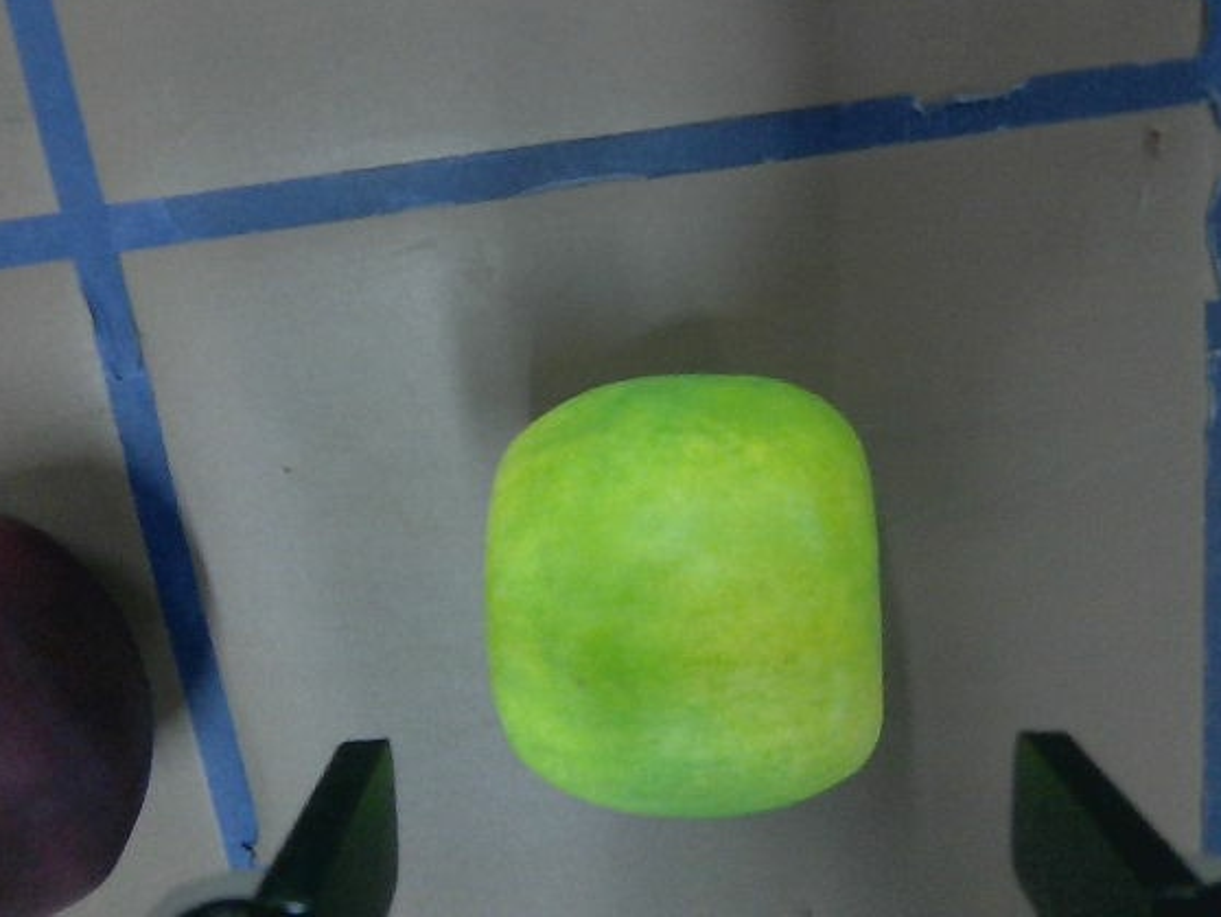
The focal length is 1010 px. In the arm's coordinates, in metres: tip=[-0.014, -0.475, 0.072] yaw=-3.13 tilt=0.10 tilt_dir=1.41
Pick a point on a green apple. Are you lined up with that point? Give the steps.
Green apple: at (683, 594)
Going straight down, the gripper lands at: (697, 757)
Error right in the image: about -0.002 m
Error up in the image: about 0.027 m
Image right, in the arm's axes = (cos(yaw), sin(yaw)) = (cos(-3.13), sin(-3.13)) = (-1.000, -0.012)
Image up, in the arm's axes = (-sin(yaw), cos(yaw)) = (0.012, -1.000)
Move = error right * image right + error up * image up = -0.002 * (-1.000, -0.012) + 0.027 * (0.012, -1.000) = (0.002, -0.027) m
Target = tip + move = (-0.014, -0.475) + (0.002, -0.027) = (-0.012, -0.502) m
Distance to move = sqrt(0.002^2 + (-0.027)^2) = 0.027 m
Lined up (within 0.02 m)? 0.027 >= 0.02, so no
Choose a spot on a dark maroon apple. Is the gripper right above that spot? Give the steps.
Dark maroon apple: at (9, 710)
Going straight down, the gripper lands at: (697, 757)
Error right in the image: about -0.126 m
Error up in the image: about -0.004 m
Image right, in the arm's axes = (cos(yaw), sin(yaw)) = (cos(-3.13), sin(-3.13)) = (-1.000, -0.012)
Image up, in the arm's axes = (-sin(yaw), cos(yaw)) = (0.012, -1.000)
Move = error right * image right + error up * image up = -0.126 * (-1.000, -0.012) + (-0.004) * (0.012, -1.000) = (0.126, 0.006) m
Target = tip + move = (-0.014, -0.475) + (0.126, 0.006) = (0.112, -0.469) m
Distance to move = sqrt(0.126^2 + 0.006^2) = 0.126 m
Lined up (within 0.02 m)? 0.126 >= 0.02, so no
